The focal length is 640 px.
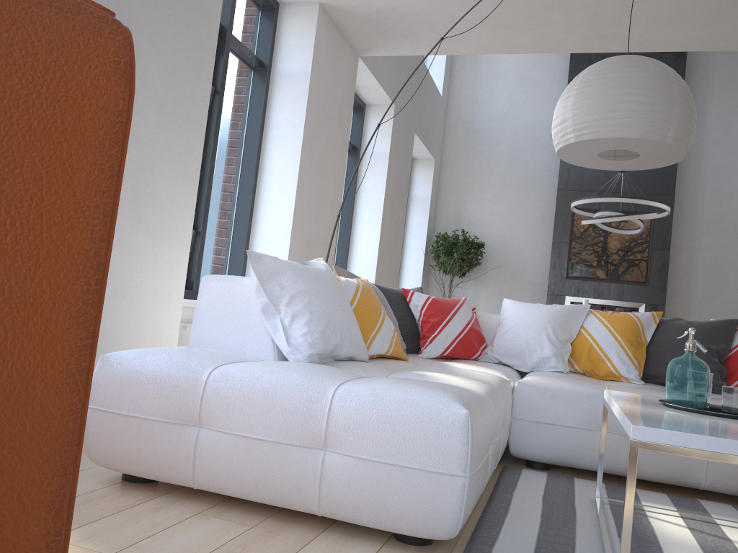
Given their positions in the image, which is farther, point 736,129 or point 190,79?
point 736,129

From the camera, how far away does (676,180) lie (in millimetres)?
8769

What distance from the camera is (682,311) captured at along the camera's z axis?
860 cm

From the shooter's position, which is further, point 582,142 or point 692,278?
point 692,278

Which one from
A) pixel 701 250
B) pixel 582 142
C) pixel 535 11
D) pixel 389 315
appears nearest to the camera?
pixel 582 142

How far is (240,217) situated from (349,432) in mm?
3388

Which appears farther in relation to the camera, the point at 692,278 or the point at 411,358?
the point at 692,278

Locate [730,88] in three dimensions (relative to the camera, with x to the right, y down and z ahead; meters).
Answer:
(4.91, -2.56, 8.67)

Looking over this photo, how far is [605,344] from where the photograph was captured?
11.3ft

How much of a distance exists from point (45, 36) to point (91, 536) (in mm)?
1570

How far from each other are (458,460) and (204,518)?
0.74 metres

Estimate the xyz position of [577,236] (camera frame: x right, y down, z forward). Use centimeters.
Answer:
(286, -55, 876)

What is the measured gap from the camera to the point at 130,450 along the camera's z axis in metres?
1.99

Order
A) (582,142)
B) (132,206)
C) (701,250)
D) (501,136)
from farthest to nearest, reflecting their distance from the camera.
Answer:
(501,136)
(701,250)
(132,206)
(582,142)

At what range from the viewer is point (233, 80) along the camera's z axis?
4750mm

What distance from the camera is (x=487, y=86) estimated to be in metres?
9.66

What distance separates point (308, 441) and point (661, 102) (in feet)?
6.34

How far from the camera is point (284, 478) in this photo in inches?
72.5

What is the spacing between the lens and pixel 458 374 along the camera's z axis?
2.69 m

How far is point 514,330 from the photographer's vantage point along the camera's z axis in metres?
3.66

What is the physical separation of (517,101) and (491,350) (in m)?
6.72

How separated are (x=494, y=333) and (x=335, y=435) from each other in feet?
7.48

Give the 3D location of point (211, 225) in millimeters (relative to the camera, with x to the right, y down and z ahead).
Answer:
(-1143, -374, 4640)
